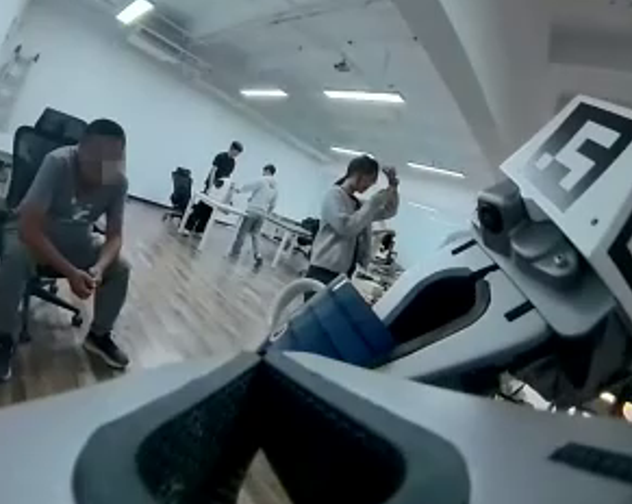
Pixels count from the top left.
What is the direct line distance between pixel (x=459, y=216) and pixel (x=109, y=376)?
Options: 5.37 m | 11.10 m | 2.60 m
5.37 m
How far is pixel (x=35, y=3) from pixel (x=272, y=11)?
Options: 2.65 m | 3.81 m | 5.48 m
3.81 m
Estimate the camera's range to pixel (x=68, y=72).
Options: 14.90 m | 30.04 m | 7.39 m | 3.67 m
3.67 m
What distance separates pixel (x=544, y=38) from the camera?
Options: 2.56 m | 1.72 m
2.56 m
Depth-wise, which is further back, pixel (x=109, y=376) or pixel (x=135, y=209)?
Options: pixel (x=109, y=376) | pixel (x=135, y=209)
pixel (x=135, y=209)
Taking 2.3 m as the threshold, is pixel (x=272, y=11) beyond it from the camera?
Options: Yes | No
Yes
What's the distance between pixel (x=135, y=209) and pixel (x=68, y=72)?
Options: 4.84 m | 2.50 m
2.50 m
camera to pixel (x=459, y=216) distance pls
Options: 5.41 m | 8.09 m
5.41 m
